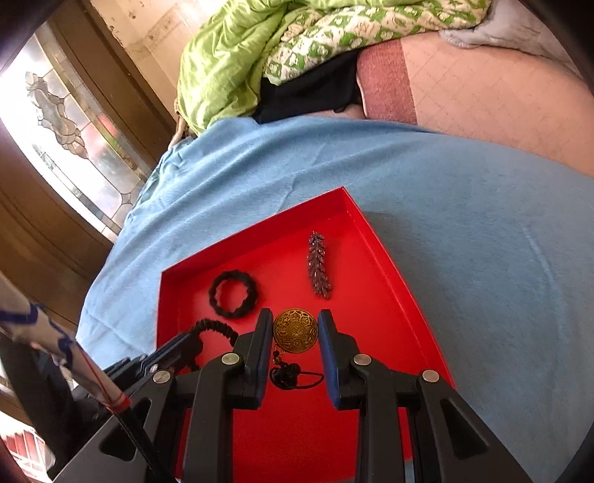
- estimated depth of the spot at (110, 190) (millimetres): 666
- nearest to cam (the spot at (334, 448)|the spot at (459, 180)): spot at (334, 448)
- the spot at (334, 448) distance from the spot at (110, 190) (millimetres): 1020
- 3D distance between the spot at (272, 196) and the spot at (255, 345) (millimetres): 245
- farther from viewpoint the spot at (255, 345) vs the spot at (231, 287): spot at (231, 287)
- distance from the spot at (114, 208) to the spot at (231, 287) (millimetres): 831
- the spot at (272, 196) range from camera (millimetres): 301
